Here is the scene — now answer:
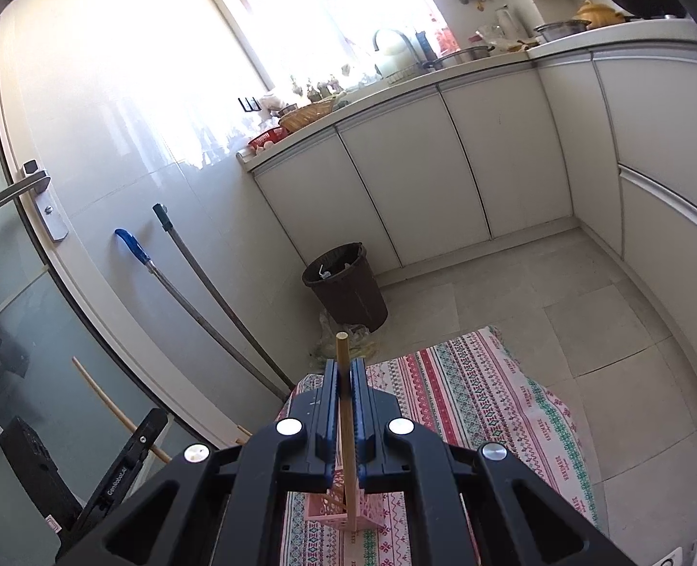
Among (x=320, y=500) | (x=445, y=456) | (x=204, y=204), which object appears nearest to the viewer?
(x=445, y=456)

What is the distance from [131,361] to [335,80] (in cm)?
156.9

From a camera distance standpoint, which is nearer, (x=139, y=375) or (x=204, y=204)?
(x=139, y=375)

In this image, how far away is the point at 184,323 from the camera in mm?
658

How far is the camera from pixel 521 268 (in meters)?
1.004

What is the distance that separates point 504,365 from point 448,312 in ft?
1.890

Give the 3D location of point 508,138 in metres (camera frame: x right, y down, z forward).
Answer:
(0.568, -0.519, 0.859)

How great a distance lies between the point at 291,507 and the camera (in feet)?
1.268

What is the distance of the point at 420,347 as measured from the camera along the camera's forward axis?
939 millimetres

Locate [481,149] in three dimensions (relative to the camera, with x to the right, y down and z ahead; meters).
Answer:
(0.471, -0.479, 0.908)

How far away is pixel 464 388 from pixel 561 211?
959 millimetres

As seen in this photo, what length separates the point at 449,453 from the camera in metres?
0.063

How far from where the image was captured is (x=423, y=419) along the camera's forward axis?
43.4cm

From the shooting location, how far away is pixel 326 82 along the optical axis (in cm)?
134.5

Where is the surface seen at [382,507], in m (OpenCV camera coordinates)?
(0.049, 0.316, 0.332)

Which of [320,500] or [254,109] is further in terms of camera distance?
[254,109]

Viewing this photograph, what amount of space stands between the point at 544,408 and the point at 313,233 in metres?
1.052

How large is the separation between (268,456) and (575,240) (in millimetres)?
1322

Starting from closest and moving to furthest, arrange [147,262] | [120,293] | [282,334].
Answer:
[120,293] < [147,262] < [282,334]

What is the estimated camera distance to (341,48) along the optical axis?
125.3 cm

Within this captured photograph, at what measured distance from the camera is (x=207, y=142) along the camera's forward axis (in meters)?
0.909

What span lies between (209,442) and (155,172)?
71.3cm

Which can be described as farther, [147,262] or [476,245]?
[476,245]
